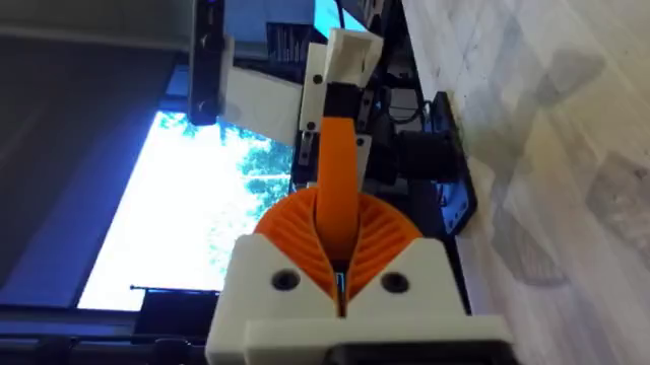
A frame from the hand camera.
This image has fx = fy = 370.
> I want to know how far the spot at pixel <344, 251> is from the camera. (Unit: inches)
Somewhere near 5.6 in.
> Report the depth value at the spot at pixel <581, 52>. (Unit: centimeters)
Its depth is about 26.7 cm.
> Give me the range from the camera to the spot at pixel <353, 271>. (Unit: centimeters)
Maybe 12.3 cm.
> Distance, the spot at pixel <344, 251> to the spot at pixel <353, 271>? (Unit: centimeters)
1.9 cm or so.
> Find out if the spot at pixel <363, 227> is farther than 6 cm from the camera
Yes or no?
Yes
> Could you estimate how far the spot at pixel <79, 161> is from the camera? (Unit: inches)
92.4 in, roughly.
